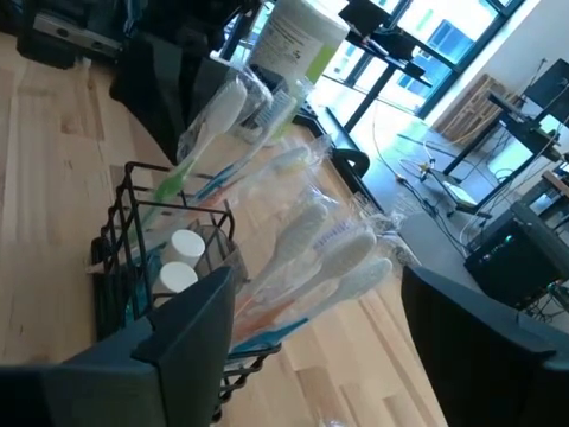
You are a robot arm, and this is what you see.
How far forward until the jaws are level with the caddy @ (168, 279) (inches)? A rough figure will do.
4 in
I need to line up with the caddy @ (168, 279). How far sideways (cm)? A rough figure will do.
8 cm to the left
